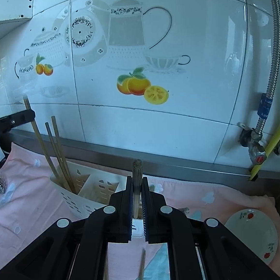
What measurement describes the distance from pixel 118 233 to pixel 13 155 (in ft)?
2.07

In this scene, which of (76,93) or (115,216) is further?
(76,93)

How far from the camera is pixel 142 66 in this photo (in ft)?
0.80

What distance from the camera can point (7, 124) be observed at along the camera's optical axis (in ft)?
0.43

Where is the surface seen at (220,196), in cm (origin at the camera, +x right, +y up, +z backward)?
(20.8, -14.5, -32.5)

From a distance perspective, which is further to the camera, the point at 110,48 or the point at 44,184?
the point at 44,184

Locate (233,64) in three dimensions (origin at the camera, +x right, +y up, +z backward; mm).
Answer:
(164, 132, -198)

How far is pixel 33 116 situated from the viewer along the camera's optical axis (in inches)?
7.02

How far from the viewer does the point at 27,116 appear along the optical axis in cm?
16.9

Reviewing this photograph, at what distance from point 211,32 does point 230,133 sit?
20.2 centimetres

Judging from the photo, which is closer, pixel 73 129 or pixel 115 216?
pixel 115 216

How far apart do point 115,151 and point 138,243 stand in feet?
0.73

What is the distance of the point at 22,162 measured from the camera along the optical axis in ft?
1.41

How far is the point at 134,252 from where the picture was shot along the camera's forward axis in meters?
0.26

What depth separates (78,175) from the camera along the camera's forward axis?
28.6 centimetres

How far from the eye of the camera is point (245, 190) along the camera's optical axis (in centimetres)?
31.2

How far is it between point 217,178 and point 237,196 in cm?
8.2

